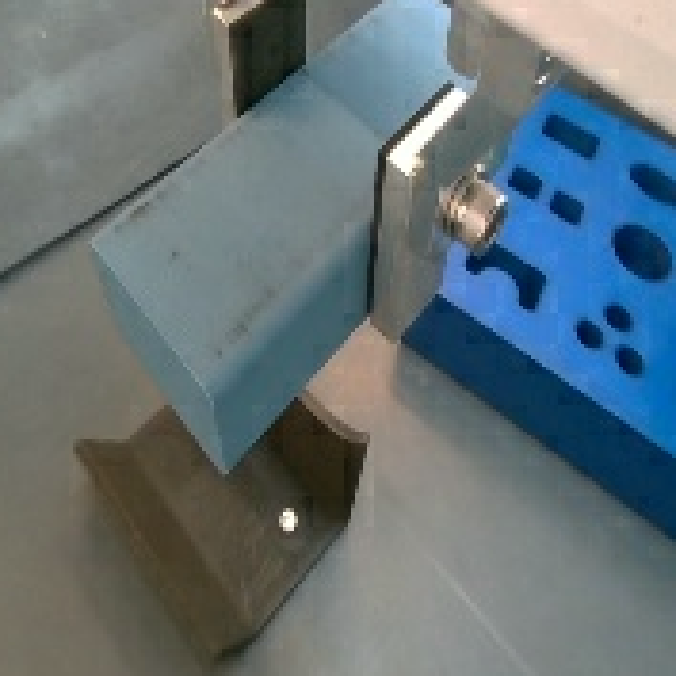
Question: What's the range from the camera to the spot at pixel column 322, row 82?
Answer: The spot at pixel column 322, row 82 sits about 13.7 cm away.

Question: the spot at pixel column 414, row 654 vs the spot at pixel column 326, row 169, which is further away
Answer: The farther one is the spot at pixel column 414, row 654.

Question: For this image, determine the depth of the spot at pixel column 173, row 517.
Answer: The depth is 33.8 cm.

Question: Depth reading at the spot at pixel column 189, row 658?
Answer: Somewhere near 31.0 cm.

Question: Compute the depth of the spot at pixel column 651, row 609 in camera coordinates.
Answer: Looks like 36.0 cm.

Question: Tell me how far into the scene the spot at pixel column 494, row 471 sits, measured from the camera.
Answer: Its depth is about 39.1 cm.

